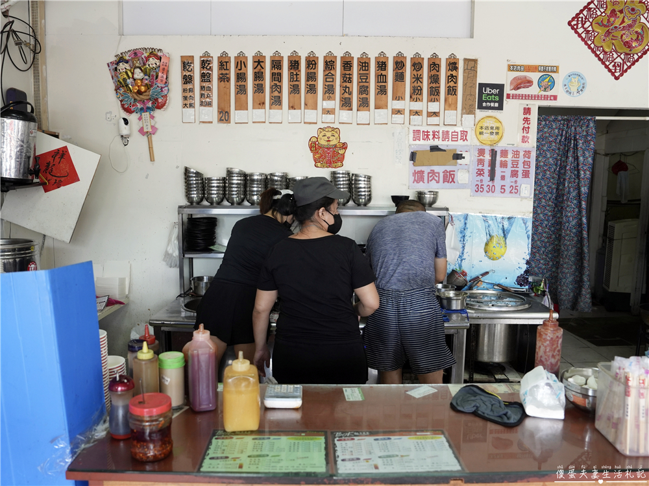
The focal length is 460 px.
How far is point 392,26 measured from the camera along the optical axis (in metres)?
3.73

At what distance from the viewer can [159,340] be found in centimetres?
309

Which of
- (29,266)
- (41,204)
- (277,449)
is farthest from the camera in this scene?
(41,204)

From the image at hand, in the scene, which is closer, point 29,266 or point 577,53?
point 29,266

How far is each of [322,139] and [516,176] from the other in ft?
5.51

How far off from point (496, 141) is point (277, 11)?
2098mm

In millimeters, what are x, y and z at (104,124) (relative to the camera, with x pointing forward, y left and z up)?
(3773, 1807, 971)

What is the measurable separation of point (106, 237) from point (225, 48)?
184 centimetres

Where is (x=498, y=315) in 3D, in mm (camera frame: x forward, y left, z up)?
(3305, -1250, -524)

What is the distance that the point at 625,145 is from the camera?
21.4 ft

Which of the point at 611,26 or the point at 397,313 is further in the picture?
the point at 611,26

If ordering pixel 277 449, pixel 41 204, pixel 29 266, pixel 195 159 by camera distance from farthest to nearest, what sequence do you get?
pixel 195 159 > pixel 41 204 > pixel 29 266 > pixel 277 449

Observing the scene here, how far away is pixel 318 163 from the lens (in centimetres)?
381

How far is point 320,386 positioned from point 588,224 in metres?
6.68

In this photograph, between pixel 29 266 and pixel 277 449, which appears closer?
pixel 277 449

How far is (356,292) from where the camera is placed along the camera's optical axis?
2133 millimetres

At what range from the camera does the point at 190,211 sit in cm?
356

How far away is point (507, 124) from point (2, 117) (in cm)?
362

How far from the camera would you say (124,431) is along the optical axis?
4.56ft

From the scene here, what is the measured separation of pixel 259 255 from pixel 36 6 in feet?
9.42

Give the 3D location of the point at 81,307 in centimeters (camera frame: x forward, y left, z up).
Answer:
(138, 73, -19)

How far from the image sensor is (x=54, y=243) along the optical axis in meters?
3.82

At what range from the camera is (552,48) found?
379 centimetres
